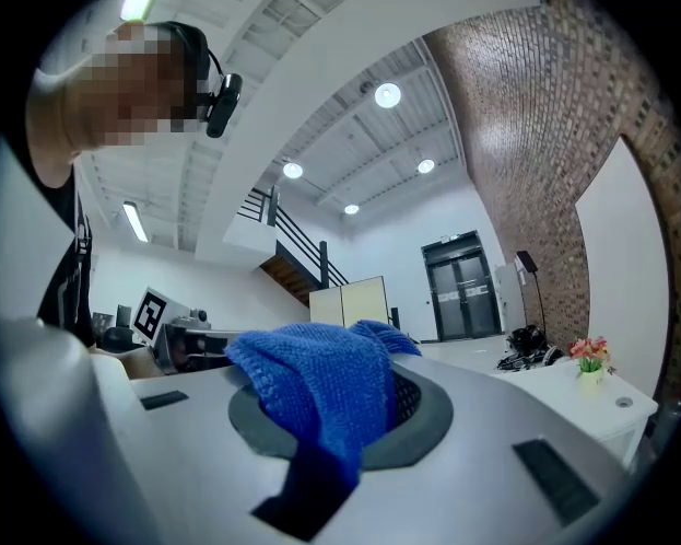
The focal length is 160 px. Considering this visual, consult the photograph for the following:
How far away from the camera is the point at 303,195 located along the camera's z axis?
621.5 centimetres

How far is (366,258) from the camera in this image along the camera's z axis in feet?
22.519

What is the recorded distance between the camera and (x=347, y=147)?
442.7 cm

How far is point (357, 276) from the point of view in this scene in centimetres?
698.7

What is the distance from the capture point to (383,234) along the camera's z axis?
21.230ft

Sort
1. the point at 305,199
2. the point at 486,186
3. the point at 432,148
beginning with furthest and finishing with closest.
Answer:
the point at 305,199 > the point at 432,148 > the point at 486,186

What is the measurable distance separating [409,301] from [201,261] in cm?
621.7

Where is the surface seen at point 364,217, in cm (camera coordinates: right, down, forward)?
(108.8, -250.5, 717.8)

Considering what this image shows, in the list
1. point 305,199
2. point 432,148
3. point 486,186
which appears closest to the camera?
point 486,186

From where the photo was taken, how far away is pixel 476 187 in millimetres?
4144

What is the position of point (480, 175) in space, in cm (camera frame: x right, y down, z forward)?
(382.6, -261.8, 324.0)

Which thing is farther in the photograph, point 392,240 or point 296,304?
point 392,240

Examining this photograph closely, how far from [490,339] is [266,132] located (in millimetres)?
6080

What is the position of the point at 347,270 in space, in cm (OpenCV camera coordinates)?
(28.2, -7.1, 708.2)

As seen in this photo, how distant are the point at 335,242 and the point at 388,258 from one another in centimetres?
238.5

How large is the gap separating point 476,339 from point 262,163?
6134 millimetres

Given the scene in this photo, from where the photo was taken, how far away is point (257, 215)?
3.520 meters

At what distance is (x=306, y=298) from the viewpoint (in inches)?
199.21

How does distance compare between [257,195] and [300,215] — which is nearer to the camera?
[257,195]

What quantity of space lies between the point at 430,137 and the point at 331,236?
16.910 feet

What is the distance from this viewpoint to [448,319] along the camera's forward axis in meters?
4.640

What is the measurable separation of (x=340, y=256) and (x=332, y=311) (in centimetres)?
395.7

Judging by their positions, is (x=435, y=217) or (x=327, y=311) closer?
(x=327, y=311)
